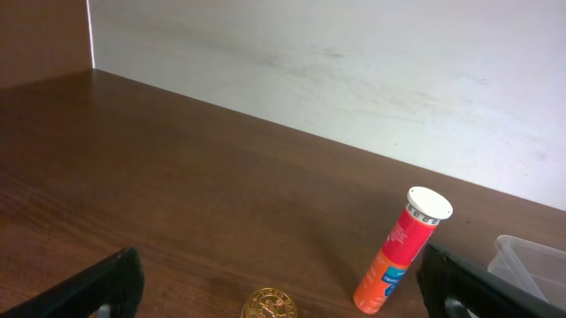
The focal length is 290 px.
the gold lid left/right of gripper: Left
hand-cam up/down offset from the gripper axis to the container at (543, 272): Down by 150 mm
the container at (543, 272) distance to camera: 278 mm
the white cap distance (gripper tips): 161 mm
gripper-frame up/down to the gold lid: Down by 161 mm
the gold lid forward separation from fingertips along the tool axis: 105 mm
